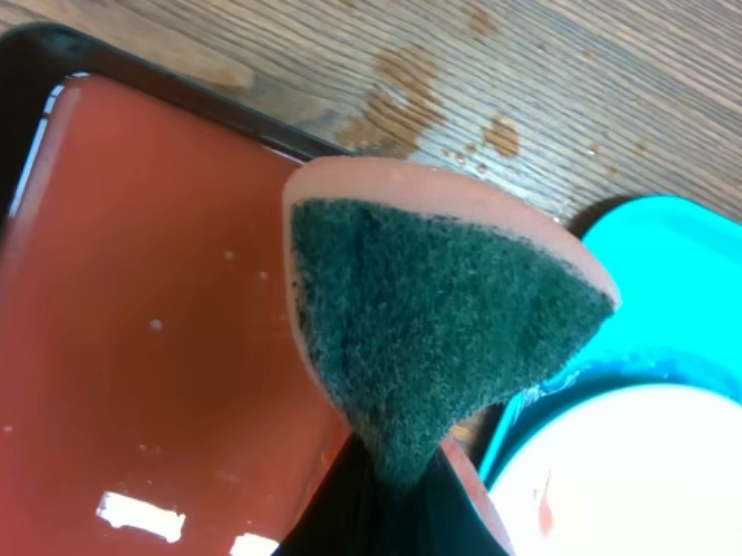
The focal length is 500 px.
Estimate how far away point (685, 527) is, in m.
0.281
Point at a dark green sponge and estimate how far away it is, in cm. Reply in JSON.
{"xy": [447, 315], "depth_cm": 7.4}
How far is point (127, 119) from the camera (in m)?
0.218
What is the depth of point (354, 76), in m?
0.235
